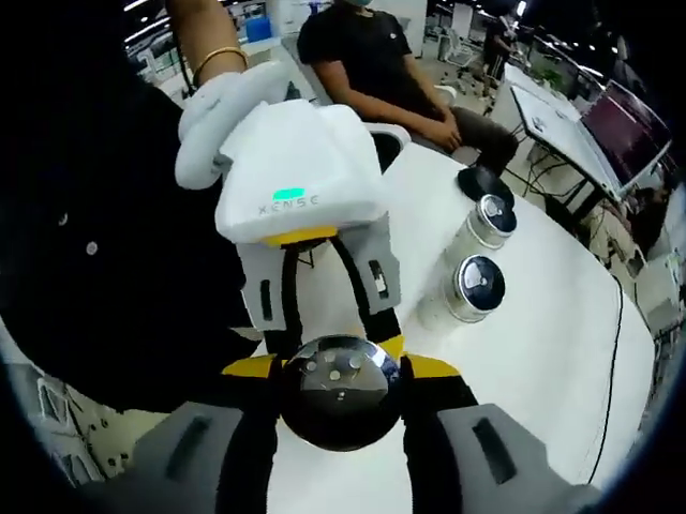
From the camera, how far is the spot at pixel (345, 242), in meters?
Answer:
0.132 meters
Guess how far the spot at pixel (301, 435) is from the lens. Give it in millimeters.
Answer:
77 millimeters
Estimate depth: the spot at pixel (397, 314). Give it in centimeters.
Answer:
21.6 centimeters
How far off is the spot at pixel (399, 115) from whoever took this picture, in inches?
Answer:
21.2 inches
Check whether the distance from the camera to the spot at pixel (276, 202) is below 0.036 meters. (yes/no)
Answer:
No
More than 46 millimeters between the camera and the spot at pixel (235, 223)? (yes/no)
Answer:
Yes
